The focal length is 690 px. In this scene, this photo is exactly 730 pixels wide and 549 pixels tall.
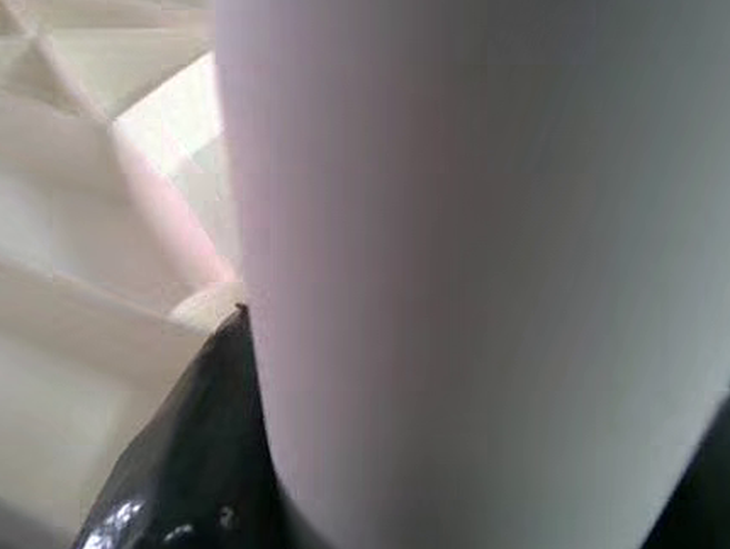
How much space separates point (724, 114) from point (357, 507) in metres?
0.041

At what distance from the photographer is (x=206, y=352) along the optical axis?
0.072m

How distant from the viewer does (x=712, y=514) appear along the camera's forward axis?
58mm

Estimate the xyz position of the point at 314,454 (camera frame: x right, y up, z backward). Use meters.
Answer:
(-0.004, -0.015, -0.058)

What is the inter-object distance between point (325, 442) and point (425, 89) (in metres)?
0.029

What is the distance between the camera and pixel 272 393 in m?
0.060

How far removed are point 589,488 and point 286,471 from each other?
0.086 ft

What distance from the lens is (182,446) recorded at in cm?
6.2

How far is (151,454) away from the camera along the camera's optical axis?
0.203 ft

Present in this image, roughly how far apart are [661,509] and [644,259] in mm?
24

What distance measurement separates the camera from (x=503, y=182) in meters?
0.050

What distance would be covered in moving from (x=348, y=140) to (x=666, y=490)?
0.041 metres

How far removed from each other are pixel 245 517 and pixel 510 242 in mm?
32

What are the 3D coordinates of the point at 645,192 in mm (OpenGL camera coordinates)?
(21, 6, -49)

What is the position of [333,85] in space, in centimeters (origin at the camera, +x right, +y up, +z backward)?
(-0.2, 1.4, -5.1)

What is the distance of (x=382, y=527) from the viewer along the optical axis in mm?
58

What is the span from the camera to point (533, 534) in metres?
0.056

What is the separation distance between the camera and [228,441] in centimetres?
6.2
